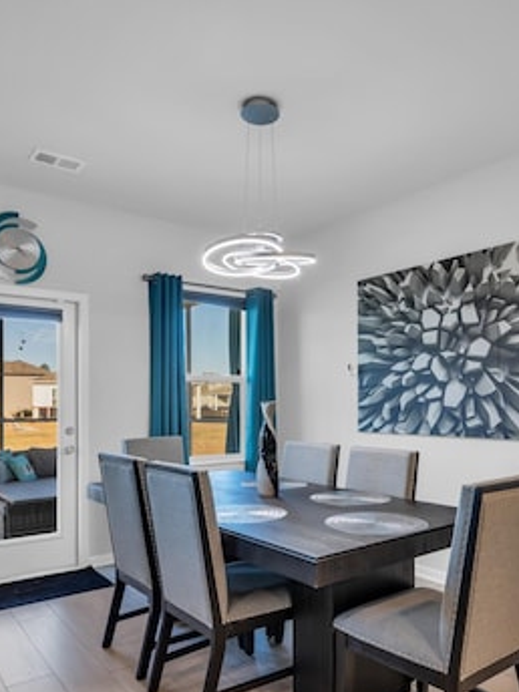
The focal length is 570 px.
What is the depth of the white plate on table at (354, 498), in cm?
273.2
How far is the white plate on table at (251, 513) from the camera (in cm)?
239.8
